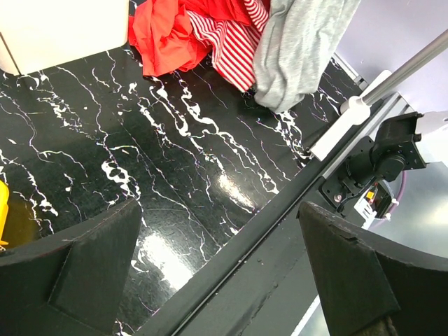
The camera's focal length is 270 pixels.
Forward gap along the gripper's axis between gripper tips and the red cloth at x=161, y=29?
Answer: Approx. 37.9 centimetres.
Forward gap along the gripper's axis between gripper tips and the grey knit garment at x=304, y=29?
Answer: Approx. 33.6 centimetres.
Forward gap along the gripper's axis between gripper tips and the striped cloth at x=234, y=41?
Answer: Approx. 39.6 centimetres.
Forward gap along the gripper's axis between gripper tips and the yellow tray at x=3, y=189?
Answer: Approx. 8.4 centimetres.
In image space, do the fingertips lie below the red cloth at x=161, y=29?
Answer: Yes.
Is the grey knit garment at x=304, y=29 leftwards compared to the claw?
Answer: no
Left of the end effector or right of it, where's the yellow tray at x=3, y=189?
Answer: Left, that's it.
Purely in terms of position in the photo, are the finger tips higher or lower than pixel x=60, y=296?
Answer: The finger tips are higher in the photo.
